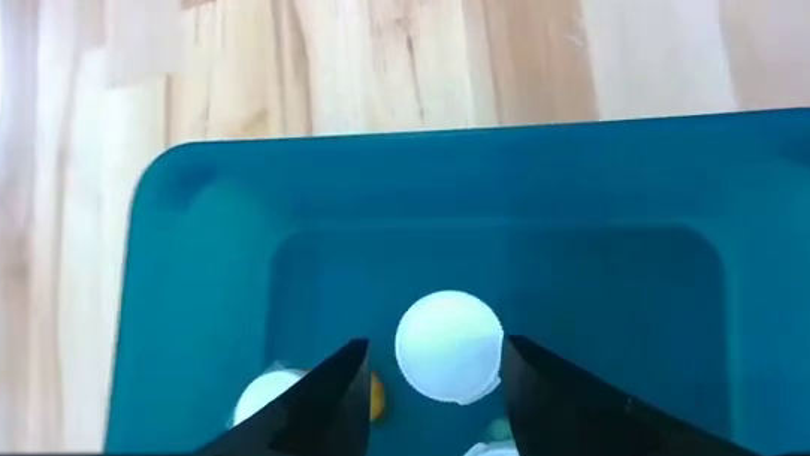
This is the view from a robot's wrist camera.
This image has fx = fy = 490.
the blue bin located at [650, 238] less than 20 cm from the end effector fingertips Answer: Yes
